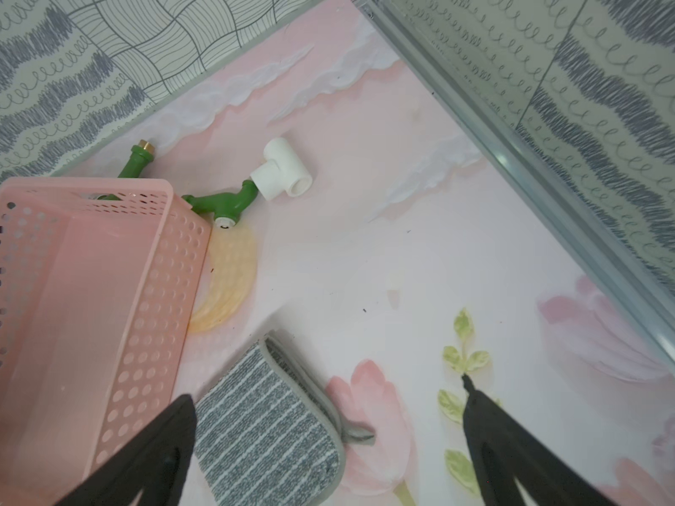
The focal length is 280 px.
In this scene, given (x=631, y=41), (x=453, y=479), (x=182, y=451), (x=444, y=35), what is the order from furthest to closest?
(x=444, y=35) > (x=453, y=479) > (x=631, y=41) > (x=182, y=451)

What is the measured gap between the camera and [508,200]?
313mm

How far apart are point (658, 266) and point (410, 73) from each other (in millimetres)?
320

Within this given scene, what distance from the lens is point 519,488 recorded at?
8.2 cm

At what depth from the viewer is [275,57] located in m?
0.435

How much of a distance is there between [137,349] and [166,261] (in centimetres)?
8.3

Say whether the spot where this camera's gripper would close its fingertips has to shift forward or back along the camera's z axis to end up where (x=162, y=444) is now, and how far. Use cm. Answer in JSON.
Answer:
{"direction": "back", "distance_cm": 2.0}

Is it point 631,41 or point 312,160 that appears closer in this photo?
point 631,41

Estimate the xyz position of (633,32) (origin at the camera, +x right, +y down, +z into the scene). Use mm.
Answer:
(183, -128, 181)

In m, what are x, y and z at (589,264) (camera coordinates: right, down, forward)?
(0.249, 0.010, 0.290)

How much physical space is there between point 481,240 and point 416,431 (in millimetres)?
187

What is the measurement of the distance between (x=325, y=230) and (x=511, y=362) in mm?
223

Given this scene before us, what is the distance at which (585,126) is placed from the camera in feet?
0.795

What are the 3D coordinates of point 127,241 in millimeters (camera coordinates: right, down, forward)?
(-292, -15, 382)

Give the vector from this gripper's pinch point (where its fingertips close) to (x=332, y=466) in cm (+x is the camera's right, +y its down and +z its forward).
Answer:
(-0.2, 13.1, 16.4)

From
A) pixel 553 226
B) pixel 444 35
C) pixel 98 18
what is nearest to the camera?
pixel 553 226

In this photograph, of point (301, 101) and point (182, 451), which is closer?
point (182, 451)

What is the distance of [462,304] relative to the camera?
29.0 centimetres

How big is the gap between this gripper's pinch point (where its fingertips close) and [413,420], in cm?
21.1

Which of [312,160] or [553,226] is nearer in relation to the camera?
[553,226]

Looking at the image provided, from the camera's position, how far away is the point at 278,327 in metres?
0.316

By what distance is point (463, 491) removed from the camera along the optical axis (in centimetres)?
24.9

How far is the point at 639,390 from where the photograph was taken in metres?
0.249

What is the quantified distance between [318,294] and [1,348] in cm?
41.8

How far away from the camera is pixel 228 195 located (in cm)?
35.4

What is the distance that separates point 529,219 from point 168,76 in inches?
22.17

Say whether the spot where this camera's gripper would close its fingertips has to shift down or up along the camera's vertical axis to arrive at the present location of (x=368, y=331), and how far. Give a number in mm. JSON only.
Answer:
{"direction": "down", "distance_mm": 26}
